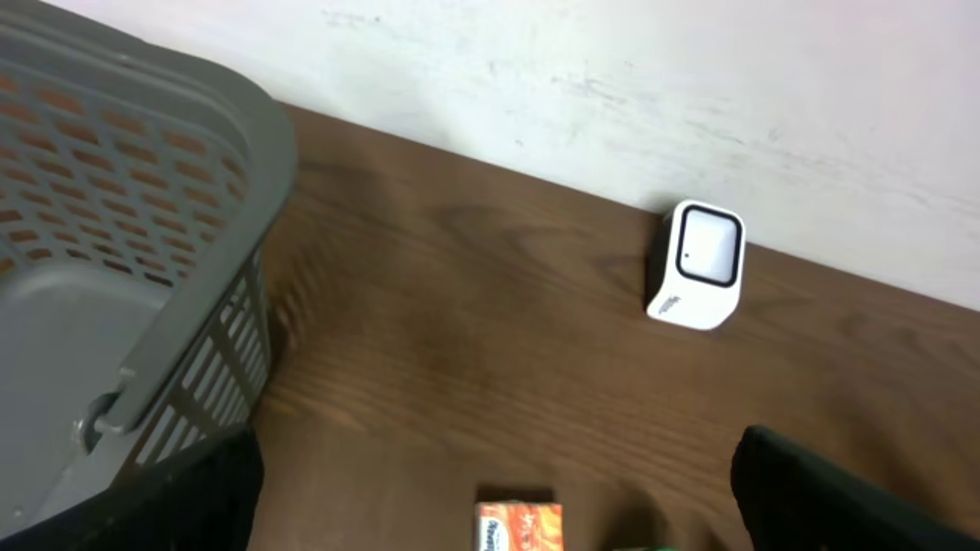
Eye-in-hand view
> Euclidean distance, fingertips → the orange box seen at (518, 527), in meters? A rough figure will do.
Estimated at 0.35 meters.
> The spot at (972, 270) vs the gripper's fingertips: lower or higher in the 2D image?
In the 2D image, the spot at (972, 270) appears higher than the gripper's fingertips.
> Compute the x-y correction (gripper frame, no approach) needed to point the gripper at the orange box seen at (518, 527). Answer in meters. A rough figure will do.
Shift 0.02 meters to the right and 0.29 meters down.
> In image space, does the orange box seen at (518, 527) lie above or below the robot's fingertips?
In the photo, the orange box seen at (518, 527) is below the robot's fingertips.
